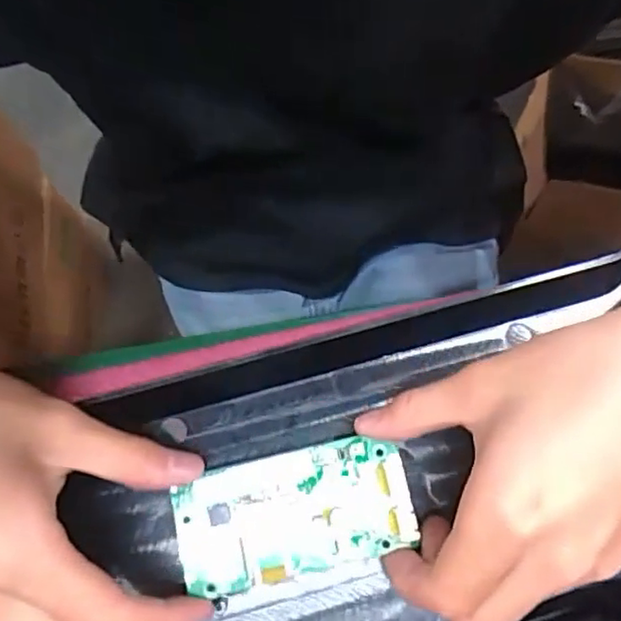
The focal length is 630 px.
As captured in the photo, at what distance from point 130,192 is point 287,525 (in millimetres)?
277

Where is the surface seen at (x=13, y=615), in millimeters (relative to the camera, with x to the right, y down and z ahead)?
(-100, 102, 210)

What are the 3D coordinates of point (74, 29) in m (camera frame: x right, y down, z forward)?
(-0.113, -0.135, 0.300)

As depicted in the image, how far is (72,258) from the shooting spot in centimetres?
90.6

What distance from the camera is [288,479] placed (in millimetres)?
258

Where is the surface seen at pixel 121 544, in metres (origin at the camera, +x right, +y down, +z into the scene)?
(-0.082, 0.102, 0.272)

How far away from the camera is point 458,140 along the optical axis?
417 mm

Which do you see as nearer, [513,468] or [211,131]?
[513,468]

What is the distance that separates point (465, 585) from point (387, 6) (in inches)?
10.79

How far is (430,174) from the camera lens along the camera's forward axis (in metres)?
0.442

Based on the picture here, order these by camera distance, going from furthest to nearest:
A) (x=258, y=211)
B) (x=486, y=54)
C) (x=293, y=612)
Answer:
(x=258, y=211)
(x=486, y=54)
(x=293, y=612)

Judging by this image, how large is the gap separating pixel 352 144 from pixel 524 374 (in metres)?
0.237

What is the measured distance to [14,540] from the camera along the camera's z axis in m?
0.204

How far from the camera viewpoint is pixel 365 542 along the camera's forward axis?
0.832 feet

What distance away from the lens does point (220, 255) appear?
0.463 metres

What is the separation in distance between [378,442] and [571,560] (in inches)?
3.47

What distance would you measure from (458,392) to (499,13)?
19.8cm

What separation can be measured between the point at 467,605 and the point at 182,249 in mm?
324

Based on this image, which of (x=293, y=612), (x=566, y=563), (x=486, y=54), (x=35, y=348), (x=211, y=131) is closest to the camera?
(x=566, y=563)

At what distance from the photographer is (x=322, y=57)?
341mm

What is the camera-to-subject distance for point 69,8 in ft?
0.964

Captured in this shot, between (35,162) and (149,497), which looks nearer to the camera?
(149,497)

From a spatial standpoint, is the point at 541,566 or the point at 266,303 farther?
the point at 266,303
